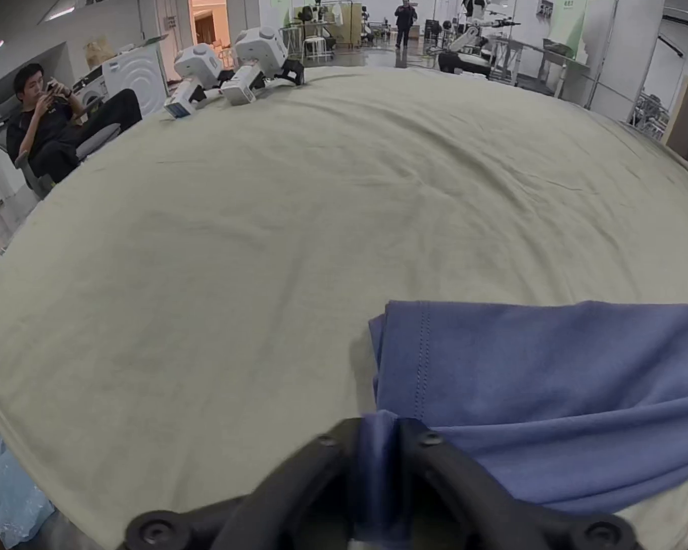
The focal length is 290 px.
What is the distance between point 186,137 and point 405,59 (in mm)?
5065

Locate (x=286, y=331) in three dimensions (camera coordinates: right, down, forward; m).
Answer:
(-0.034, 0.032, 0.161)

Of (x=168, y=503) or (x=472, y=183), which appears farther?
(x=472, y=183)

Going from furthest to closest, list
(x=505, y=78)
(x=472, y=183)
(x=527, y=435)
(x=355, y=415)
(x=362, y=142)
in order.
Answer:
(x=505, y=78) > (x=362, y=142) > (x=472, y=183) > (x=355, y=415) > (x=527, y=435)

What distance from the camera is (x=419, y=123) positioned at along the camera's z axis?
37.9 cm

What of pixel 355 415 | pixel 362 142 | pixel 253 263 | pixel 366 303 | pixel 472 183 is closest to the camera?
pixel 355 415

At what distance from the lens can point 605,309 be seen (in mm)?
122

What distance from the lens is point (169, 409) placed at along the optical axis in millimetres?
133

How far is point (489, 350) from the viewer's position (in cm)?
12.3

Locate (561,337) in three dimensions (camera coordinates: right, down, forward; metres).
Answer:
(0.114, 0.032, 0.119)

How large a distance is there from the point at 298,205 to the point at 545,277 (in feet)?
0.679

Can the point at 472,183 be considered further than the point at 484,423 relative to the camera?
Yes

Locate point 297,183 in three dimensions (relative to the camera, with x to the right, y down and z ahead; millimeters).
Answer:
(-46, -88, 267)

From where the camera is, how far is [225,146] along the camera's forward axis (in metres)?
0.363

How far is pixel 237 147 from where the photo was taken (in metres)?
0.353

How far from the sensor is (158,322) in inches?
6.80

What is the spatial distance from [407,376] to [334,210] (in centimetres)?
15.3

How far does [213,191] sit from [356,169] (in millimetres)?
149

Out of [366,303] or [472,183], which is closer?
[366,303]

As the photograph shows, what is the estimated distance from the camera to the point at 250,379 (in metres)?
0.144

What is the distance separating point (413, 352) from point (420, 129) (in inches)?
13.62

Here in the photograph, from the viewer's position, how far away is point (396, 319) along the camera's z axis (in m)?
0.138

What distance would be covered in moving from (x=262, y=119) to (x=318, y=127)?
0.131 meters
